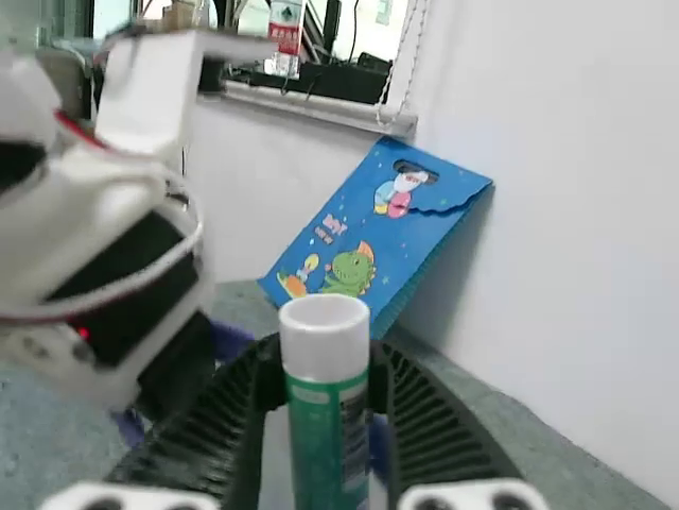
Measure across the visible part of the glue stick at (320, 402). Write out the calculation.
Physical size ≈ 1.8 cm
Opposite edges: (289, 402), (366, 402)
Size in the image = 366 - 289 = 77 px
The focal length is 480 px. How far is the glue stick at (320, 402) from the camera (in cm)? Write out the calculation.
Distance = focal length * physical size / size in the image = 480 * 1.8 / 77 = 11.2 cm
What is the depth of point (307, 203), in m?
0.76
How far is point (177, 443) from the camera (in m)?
0.09
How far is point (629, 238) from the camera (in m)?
0.42
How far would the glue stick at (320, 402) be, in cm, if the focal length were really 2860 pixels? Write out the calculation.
Distance = focal length * physical size / size in the image = 2860 * 1.8 / 77 = 66.9 cm
